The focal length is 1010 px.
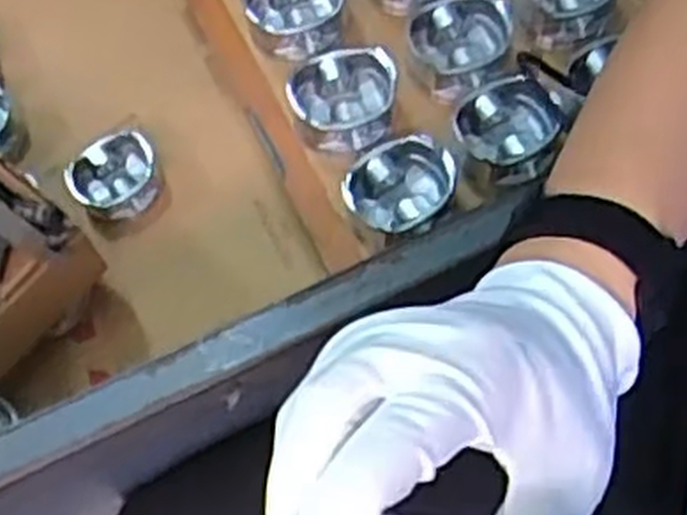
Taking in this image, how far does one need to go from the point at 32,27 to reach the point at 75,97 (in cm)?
10.1

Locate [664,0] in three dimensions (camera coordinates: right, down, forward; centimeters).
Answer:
(13.6, -10.9, 42.5)

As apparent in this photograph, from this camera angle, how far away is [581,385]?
1.065ft

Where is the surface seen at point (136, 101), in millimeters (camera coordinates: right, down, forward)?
(-197, -149, 959)

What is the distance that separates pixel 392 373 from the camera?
294 millimetres

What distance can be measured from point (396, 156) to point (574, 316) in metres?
0.351

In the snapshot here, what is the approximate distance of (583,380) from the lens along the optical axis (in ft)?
1.075

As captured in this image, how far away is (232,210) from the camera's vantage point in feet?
2.988

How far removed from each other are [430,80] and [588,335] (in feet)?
1.318

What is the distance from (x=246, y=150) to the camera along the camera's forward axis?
36.31 inches

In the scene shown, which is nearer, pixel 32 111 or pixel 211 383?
pixel 211 383

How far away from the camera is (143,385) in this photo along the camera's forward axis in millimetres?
437

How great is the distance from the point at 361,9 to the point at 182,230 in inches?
10.73

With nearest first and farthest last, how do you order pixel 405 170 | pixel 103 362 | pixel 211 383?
pixel 211 383
pixel 405 170
pixel 103 362

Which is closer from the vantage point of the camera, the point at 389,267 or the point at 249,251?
the point at 389,267

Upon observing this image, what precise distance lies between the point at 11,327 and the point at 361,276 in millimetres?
478

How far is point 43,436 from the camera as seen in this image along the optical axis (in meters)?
0.432

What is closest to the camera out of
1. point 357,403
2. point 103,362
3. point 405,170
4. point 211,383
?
point 357,403

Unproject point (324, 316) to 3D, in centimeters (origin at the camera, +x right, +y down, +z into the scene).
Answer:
(-0.9, 2.6, 44.9)

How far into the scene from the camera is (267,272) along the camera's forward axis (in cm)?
90.8

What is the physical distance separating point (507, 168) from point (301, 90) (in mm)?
158

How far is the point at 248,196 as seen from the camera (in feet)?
2.978
